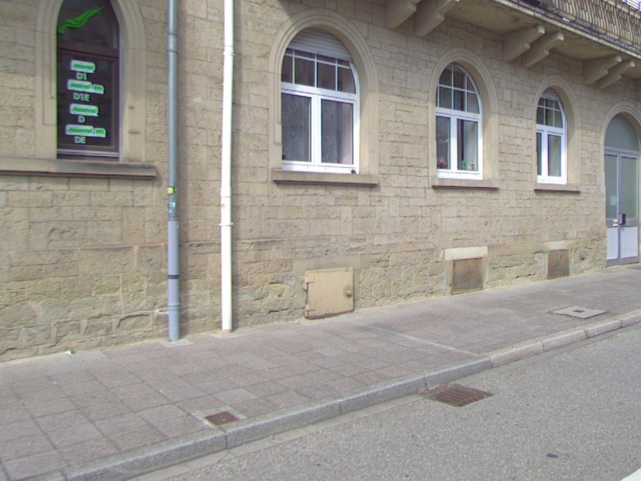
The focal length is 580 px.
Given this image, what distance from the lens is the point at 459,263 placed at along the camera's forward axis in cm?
946

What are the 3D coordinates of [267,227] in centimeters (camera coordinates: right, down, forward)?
(-64, -16, 715)

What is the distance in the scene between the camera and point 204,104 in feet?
21.5

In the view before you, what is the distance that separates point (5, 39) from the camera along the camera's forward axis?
530cm

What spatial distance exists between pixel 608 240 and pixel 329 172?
8058 millimetres

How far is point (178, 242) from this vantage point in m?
6.28

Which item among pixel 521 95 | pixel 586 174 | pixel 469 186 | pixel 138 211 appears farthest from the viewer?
pixel 586 174

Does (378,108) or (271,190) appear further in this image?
(378,108)

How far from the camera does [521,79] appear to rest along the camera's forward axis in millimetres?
10487

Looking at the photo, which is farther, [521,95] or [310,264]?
[521,95]

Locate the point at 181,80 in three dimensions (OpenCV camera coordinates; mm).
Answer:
(-1533, -1706, 6361)

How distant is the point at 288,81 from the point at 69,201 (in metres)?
3.17

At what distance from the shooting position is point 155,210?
246 inches

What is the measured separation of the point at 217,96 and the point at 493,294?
5.44 metres

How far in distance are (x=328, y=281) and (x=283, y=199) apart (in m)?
1.25

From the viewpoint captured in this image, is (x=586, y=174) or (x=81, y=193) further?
(x=586, y=174)

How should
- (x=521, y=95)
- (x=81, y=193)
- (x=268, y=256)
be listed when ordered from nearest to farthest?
1. (x=81, y=193)
2. (x=268, y=256)
3. (x=521, y=95)

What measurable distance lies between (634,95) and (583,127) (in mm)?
2640

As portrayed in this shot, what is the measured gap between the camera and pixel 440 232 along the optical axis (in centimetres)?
915

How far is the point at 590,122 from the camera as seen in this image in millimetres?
12120

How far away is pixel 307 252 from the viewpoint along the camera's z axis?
751 centimetres

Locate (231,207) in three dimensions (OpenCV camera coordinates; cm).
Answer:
(-103, -37, 671)

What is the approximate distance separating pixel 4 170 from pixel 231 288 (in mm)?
2578
